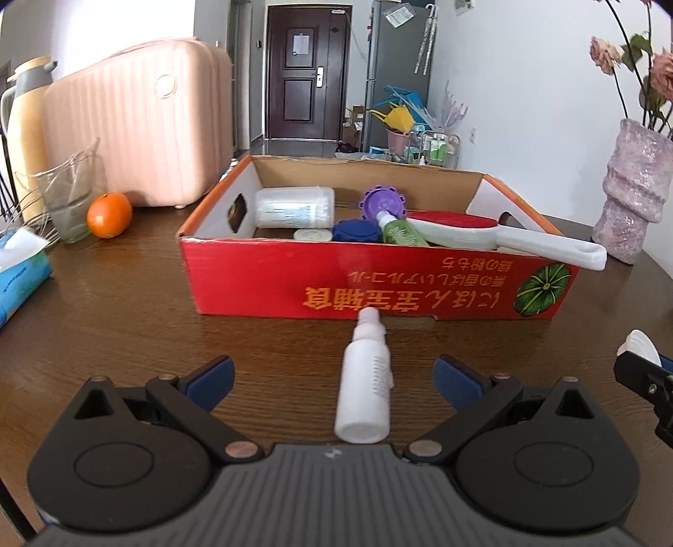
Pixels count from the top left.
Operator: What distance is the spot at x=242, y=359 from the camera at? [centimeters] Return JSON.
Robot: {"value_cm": 20.2}
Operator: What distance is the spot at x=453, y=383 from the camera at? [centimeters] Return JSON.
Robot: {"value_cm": 10.9}
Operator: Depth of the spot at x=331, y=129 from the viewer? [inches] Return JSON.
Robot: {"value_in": 164.3}
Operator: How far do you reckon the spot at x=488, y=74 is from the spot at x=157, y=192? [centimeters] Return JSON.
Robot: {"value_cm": 166.8}
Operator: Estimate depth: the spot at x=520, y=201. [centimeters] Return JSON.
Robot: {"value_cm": 31.0}
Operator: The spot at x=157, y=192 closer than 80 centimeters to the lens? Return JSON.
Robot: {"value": true}
